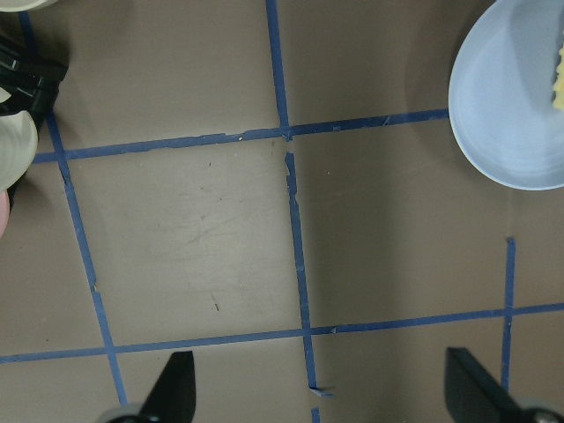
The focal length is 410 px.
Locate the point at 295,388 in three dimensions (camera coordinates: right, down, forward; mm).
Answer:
(14, 221, 515)

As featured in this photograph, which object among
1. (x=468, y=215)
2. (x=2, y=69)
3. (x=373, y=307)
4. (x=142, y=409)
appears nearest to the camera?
(x=142, y=409)

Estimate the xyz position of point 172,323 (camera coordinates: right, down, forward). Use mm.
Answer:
(-134, 133, 489)

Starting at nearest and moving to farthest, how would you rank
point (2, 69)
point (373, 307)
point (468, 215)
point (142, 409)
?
point (142, 409)
point (2, 69)
point (468, 215)
point (373, 307)

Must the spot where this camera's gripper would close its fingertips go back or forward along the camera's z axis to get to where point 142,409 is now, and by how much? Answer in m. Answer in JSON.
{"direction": "back", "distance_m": 0.048}

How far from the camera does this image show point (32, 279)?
47.3cm

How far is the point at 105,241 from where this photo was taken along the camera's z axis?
460 millimetres

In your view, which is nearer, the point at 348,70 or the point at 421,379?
the point at 348,70

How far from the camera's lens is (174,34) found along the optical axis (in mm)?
400

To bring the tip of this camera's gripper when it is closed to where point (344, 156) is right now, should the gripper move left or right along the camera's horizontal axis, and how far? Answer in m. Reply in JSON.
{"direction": "right", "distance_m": 0.051}

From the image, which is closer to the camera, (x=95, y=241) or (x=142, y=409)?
(x=142, y=409)

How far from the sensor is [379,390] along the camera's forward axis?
1.694ft

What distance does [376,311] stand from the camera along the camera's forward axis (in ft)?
1.593

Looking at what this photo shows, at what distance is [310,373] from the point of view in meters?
0.509

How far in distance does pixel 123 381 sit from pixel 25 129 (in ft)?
1.046

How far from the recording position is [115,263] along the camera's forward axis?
46.8 cm

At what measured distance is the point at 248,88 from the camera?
0.415m

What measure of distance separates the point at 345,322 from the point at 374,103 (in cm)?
25.4

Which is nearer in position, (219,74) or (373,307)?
(219,74)

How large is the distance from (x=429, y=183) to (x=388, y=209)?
52 millimetres

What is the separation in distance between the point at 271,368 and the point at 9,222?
34.7cm

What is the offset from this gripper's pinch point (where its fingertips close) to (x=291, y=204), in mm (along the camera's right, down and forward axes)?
(-5, -67, 289)

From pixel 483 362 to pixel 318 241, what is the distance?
0.261 m

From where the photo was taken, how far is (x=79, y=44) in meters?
0.402

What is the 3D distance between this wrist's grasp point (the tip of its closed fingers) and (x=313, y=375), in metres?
0.379

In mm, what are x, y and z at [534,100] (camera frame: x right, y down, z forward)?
(256, -115, 418)

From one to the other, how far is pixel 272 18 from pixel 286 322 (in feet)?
1.094
